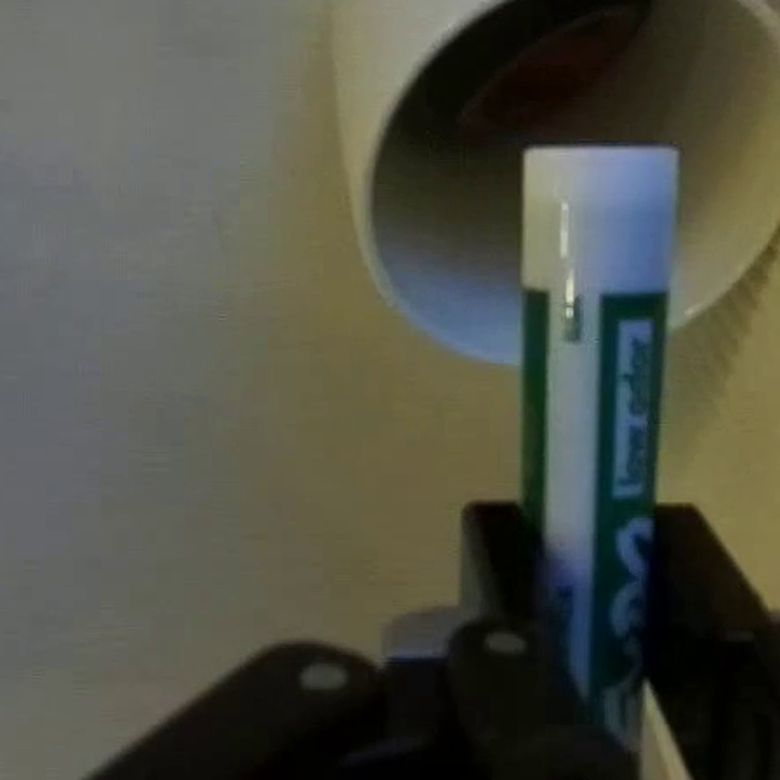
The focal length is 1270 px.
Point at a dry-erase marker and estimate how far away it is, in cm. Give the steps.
Position in the image: (598, 390)
Edge pixels: (523, 441), (657, 444)
Apparent size = √((657 - 523)² + (444 - 441)²) = 134 px
Actual size ≈ 1.7 cm
Distance from the camera = focal length · actual size / apparent size = 1270 · 1.7 / 134 = 16.1 cm
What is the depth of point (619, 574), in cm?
15.6
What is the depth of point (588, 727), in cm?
10.7
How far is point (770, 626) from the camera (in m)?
0.132
